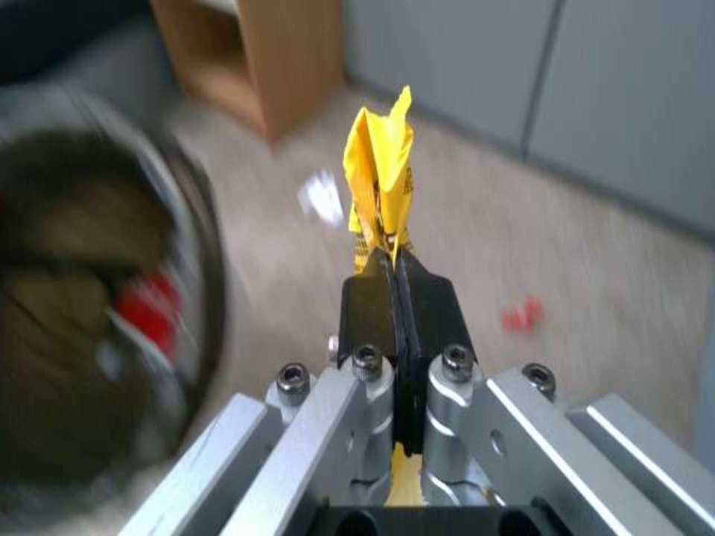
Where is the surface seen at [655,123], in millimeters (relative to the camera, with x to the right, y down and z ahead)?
(544, -198, 651)

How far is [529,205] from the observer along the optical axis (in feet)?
2.78

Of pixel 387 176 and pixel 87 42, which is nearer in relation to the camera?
pixel 387 176

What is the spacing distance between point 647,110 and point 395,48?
572 millimetres

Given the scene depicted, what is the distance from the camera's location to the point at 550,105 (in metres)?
0.76

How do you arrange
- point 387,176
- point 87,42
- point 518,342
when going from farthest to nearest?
point 87,42
point 518,342
point 387,176

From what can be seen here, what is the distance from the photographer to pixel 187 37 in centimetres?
110.7

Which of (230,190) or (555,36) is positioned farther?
(230,190)

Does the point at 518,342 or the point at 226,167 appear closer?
the point at 518,342

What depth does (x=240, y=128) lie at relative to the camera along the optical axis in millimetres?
1075

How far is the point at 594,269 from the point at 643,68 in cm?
29.2

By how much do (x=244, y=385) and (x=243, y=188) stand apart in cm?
43.6

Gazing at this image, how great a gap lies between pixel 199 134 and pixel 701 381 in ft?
4.06

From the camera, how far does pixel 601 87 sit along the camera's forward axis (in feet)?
2.23

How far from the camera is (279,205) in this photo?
0.91 metres

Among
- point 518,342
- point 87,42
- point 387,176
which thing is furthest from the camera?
point 87,42

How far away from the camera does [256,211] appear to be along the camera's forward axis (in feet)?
2.96

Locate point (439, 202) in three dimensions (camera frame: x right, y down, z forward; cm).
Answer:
(19.6, -11.7, 86.3)

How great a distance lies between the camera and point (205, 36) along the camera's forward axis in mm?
1150

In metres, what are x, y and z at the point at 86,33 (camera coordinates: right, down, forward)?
(-0.690, -0.450, 0.913)

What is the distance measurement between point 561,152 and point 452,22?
330 millimetres

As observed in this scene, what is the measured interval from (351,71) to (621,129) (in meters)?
0.72

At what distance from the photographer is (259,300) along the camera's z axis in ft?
2.50
